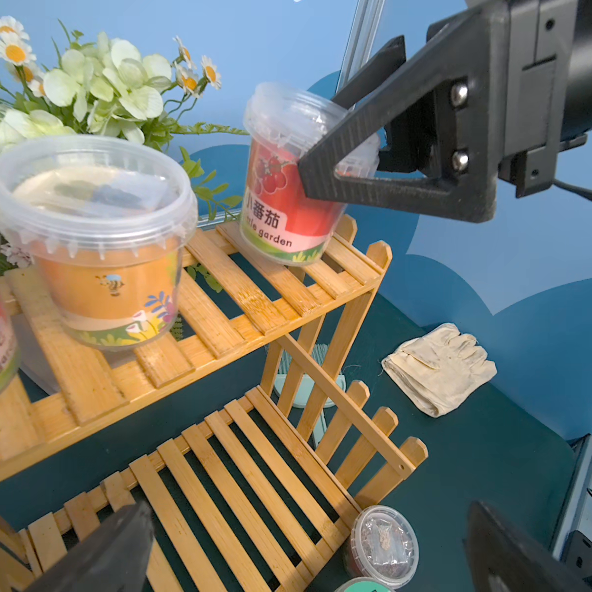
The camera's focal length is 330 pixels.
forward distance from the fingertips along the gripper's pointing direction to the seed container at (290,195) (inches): 4
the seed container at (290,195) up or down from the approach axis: up
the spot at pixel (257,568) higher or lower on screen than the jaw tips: lower
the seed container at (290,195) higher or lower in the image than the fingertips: higher
